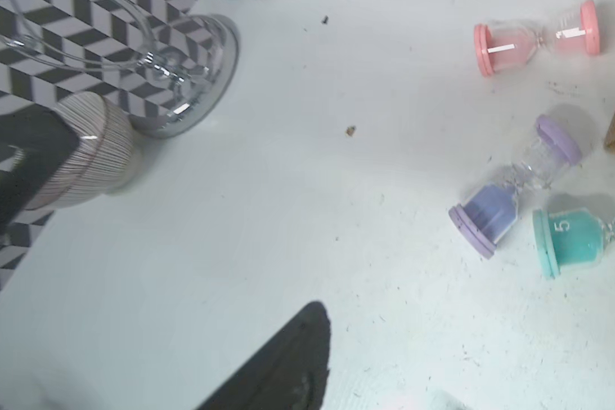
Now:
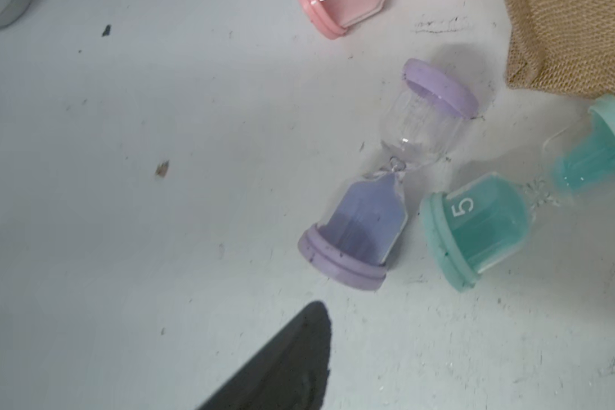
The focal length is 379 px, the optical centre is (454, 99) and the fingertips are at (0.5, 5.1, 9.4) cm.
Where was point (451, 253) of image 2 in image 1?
[549, 252]
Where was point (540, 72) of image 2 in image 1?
out of view
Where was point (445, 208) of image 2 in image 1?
[550, 223]
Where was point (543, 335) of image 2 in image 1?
[591, 329]
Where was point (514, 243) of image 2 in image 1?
[589, 260]
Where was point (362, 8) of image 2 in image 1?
[512, 62]
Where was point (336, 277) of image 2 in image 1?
[471, 242]
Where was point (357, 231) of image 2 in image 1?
[485, 217]
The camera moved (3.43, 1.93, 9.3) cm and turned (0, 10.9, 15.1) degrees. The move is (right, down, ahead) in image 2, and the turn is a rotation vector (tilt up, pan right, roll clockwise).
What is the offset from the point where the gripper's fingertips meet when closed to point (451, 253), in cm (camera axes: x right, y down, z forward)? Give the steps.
Same point in image 1: (549, 252)
Lens distortion: small, but non-square pixels can throw off triangulation
Depth ≈ 15.3 cm
Right of the camera ≈ -0.1 cm
Down from the camera ≈ 5.8 cm
From the fingertips = (right, down, depth) − fingertips = (-0.1, 5.8, 15.3) − (0.5, 5.1, 9.4) = (-0.6, 0.7, 5.9) cm
Is that point where the fingertips would close? no
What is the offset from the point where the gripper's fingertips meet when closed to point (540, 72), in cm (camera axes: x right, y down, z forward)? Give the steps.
Same point in image 1: out of view, so can't triangulate
Depth ≈ 19.5 cm
Right of the camera = (x − centre x) × depth ÷ focal length = (540 − 454) × 19.5 ÷ 379 = 4.4 cm
Down from the camera = (y − centre y) × depth ÷ focal length = (72 − 99) × 19.5 ÷ 379 = -1.4 cm
From the fingertips = (right, down, depth) − fingertips = (4.4, -1.4, 19.5) − (0.5, 5.1, 9.4) = (3.9, -6.5, 10.1) cm
Is that point where the fingertips would close? no
